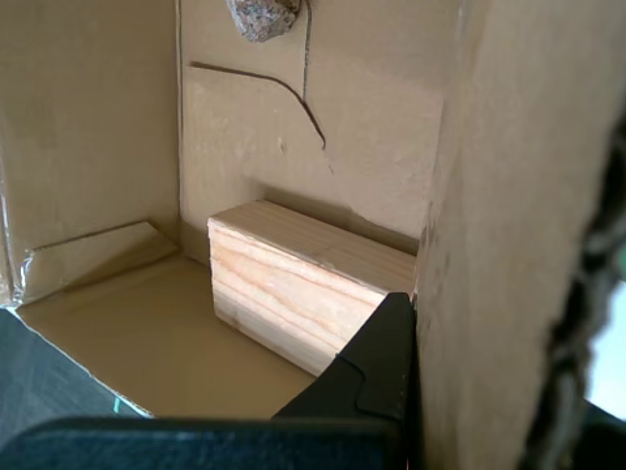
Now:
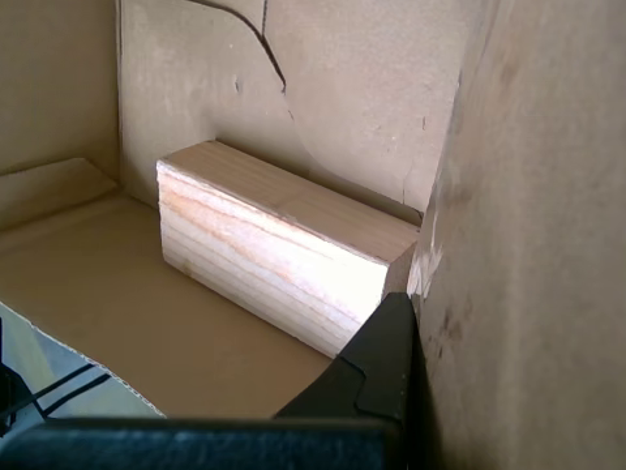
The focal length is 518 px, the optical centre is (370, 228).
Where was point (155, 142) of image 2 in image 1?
[211, 205]
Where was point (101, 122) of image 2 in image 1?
[163, 189]
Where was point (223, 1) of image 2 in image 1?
[269, 73]
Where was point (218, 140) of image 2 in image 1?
[265, 199]
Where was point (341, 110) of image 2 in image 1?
[377, 162]
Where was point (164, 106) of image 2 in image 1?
[219, 171]
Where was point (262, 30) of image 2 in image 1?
[303, 94]
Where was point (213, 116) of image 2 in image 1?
[261, 177]
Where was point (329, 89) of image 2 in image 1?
[365, 143]
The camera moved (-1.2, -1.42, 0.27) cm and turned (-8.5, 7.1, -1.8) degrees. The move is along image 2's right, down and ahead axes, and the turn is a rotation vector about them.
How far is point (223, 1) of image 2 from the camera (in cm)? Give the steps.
Match in image 1: (269, 73)
Lens distortion: small
With the camera's turn undone = (269, 73) rotated by (8.5, -7.1, 1.8) degrees = (199, -27)
Shift in y = -27 - 1 = -28 px
Pixels from centre = -27 - 228 = -255 px
Depth = (focal length · move down - pixels from centre · move ahead) / shift = (518 · (-1.42) - (-255) · 0.27) / (-28) = (-735.56 - (-68.85)) / (-28) = -666.71 / (-28) = 23.8 cm
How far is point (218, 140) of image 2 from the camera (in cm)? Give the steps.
Match in image 1: (265, 199)
Lens distortion: small
With the camera's turn undone = (265, 199) rotated by (8.5, -7.1, 1.8) degrees = (195, 114)
Shift in y = 114 - 140 = -26 px
Pixels from centre = 114 - 228 = -114 px
Depth = (focal length · move down - pixels from centre · move ahead) / shift = (518 · (-1.42) - (-114) · 0.27) / (-26) = (-735.56 - (-30.78)) / (-26) = -704.78 / (-26) = 27.1 cm
